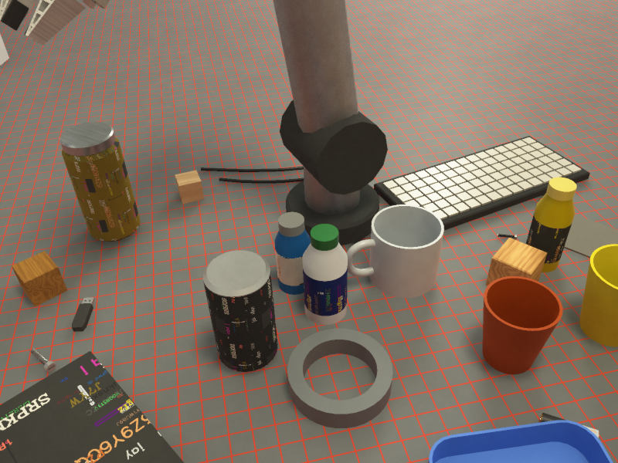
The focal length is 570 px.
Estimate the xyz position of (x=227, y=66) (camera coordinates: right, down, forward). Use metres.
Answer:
(-0.178, -0.361, 1.253)

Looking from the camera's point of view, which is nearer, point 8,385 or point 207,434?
point 207,434

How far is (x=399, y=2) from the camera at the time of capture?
1.558 meters

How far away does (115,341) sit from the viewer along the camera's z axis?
65.2 centimetres

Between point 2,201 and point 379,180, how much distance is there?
0.579 metres

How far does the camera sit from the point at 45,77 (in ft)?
4.061

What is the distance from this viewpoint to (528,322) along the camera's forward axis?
614 millimetres

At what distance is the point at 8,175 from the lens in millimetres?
934

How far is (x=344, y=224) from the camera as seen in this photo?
2.462ft

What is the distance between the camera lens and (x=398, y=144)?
0.973 meters

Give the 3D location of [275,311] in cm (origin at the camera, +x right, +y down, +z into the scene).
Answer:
(-4.0, 9.5, 68.1)

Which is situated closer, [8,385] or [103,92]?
[8,385]

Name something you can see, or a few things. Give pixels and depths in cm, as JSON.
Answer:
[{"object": "USB stick", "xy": [83, 315], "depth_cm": 67.3}]

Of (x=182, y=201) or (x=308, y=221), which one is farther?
(x=182, y=201)

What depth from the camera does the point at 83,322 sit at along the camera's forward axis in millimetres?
665

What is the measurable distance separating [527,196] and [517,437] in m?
0.407

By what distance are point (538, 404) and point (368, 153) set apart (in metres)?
0.340

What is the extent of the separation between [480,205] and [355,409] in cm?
38.6
